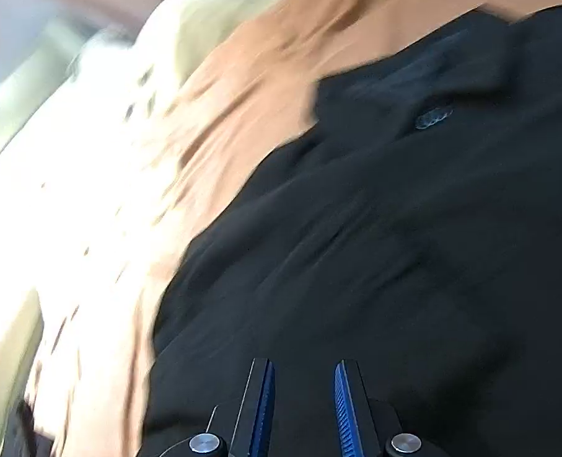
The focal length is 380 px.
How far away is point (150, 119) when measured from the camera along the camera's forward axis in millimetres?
879

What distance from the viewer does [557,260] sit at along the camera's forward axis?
0.454 ft

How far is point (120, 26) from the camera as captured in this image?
1.35 meters

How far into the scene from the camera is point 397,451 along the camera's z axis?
67 millimetres

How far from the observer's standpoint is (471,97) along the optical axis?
0.779 feet

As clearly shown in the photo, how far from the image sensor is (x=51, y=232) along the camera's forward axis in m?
1.06

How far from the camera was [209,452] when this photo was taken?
69mm
